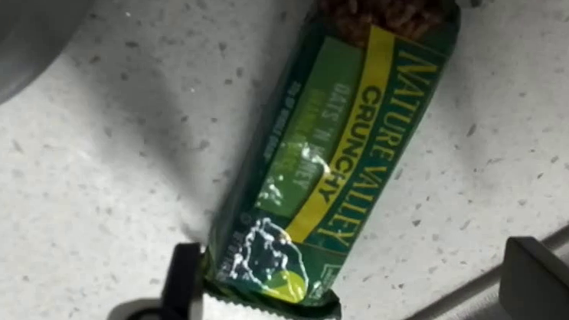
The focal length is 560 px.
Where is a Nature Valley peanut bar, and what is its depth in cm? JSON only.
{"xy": [352, 95], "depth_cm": 15.5}
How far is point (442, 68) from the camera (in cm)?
15.6
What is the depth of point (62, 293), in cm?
19.3
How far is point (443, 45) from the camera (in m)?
0.153
